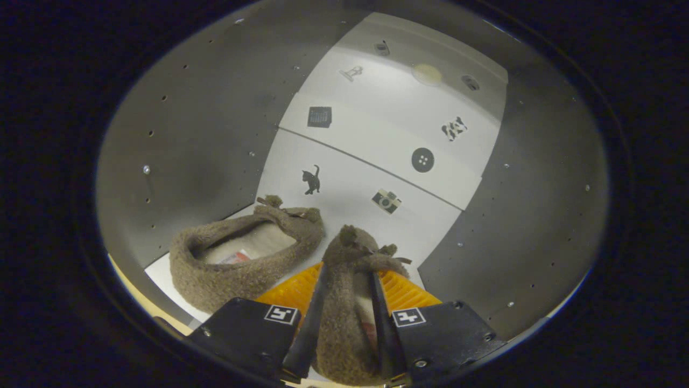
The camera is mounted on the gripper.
Point <419, 79> lies at roughly 21.5 cm from the camera.
The photo places point <457, 276> at a depth of 19.8 cm.
Point <457, 276> and point <344, 171> sit about 26.4 cm from each other.
Measured in 3D, the distance from point <235, 171> to point <419, 79> is 33.9 cm.
The distance between the lens and point <235, 171> is 19.6 cm.
Going straight from point <452, 299> to point <295, 139> covers 38.1 cm.
